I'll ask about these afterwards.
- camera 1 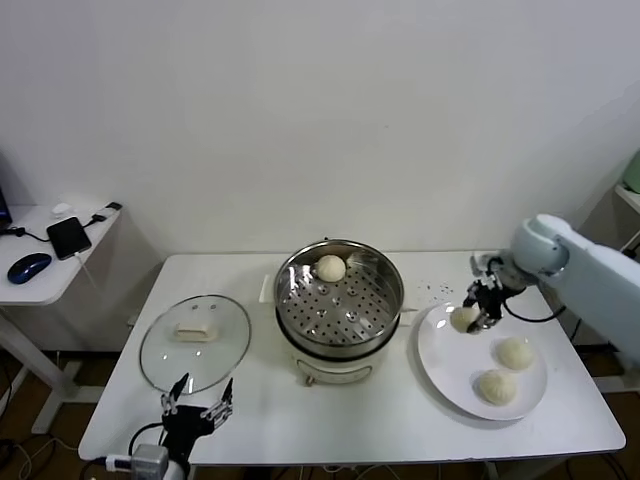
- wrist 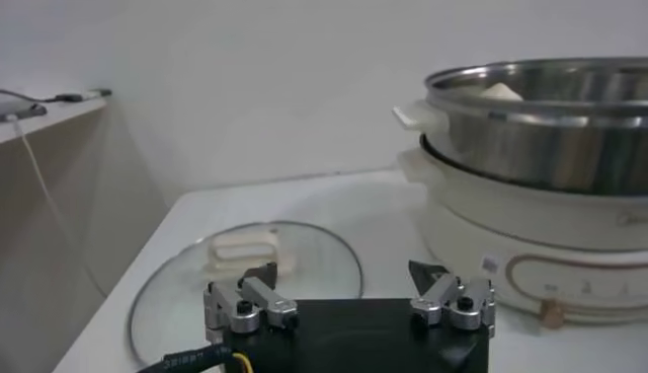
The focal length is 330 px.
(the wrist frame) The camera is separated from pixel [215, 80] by 62.2 cm.
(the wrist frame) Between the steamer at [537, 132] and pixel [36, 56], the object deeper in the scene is pixel [36, 56].
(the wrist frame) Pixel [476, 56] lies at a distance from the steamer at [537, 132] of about 43.9 cm.
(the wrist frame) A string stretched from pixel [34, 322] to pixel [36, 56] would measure 66.1 cm.
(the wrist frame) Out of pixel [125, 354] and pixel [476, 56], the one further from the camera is pixel [476, 56].
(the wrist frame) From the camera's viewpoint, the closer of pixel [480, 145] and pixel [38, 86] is pixel [480, 145].
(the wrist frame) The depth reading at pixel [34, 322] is 83.2 cm.
